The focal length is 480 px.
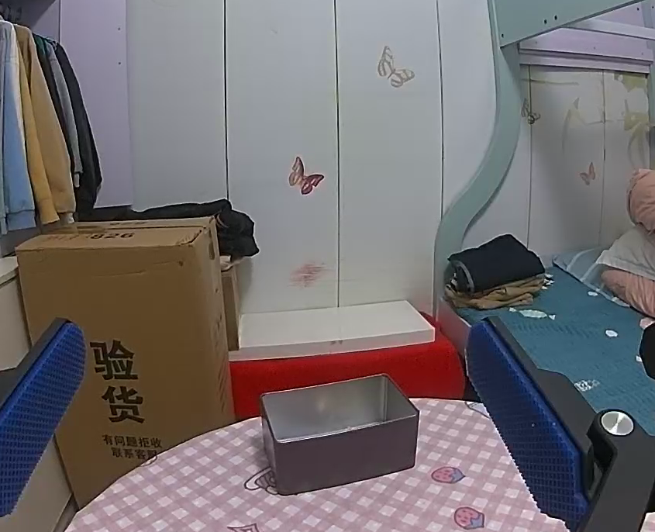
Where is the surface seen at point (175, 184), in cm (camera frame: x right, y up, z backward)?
(-54.4, 28.6, -164.3)

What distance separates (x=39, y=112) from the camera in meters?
1.074

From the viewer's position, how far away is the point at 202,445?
511 mm

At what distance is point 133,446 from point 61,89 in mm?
1060

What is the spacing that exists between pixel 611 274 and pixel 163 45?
183.6 cm

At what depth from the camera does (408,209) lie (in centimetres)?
179.2

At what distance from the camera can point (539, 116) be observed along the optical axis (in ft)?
5.785

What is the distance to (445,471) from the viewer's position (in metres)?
0.454

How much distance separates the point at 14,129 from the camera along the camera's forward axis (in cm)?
98.7

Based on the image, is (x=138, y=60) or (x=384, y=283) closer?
(x=138, y=60)

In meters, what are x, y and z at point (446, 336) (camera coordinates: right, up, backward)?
(0.448, -0.274, -1.761)

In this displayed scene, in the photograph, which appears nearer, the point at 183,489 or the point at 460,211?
the point at 183,489

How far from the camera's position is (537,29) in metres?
1.357

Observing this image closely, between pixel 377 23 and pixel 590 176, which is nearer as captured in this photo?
pixel 377 23

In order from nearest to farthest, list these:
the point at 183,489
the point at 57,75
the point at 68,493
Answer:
the point at 183,489, the point at 68,493, the point at 57,75

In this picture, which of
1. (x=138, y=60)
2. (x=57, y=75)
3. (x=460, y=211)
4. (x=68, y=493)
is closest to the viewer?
(x=68, y=493)

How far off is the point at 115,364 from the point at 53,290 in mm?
220

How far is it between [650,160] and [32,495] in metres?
2.661

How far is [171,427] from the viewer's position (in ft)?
3.556

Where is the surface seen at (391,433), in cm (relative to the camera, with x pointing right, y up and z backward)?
(6.3, -16.3, -44.6)

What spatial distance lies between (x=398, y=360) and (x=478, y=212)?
2.232ft

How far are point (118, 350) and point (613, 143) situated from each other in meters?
2.076

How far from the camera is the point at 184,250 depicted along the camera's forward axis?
96.3cm
